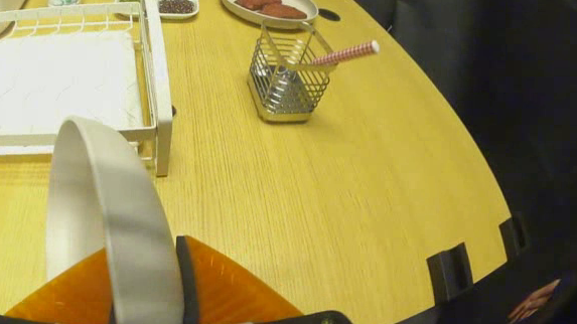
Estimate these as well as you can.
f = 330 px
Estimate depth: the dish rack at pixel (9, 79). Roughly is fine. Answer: 29 centimetres from the camera.
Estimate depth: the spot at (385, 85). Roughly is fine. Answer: 52 centimetres from the camera.
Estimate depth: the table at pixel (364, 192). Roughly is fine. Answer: 36 centimetres from the camera.
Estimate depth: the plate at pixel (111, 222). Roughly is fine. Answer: 8 centimetres from the camera.
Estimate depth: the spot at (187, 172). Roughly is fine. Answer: 31 centimetres from the camera.
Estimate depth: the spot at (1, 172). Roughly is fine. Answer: 23 centimetres from the camera.
